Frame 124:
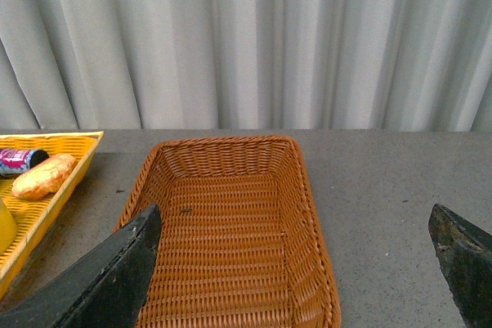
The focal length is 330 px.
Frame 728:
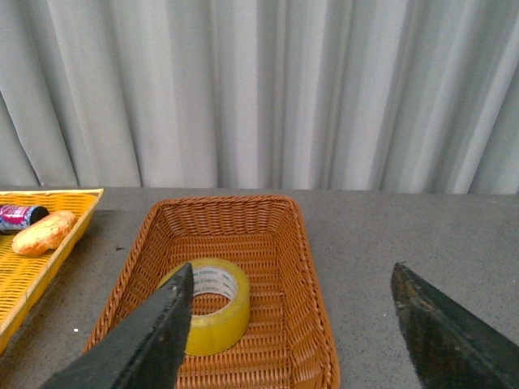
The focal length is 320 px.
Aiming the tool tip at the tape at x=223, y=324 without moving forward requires 1.9 in left and 8.6 in down.
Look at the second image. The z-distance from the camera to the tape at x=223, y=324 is 13.5 in.
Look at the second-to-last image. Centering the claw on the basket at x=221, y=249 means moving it 2.4 in left and 10.5 in down.
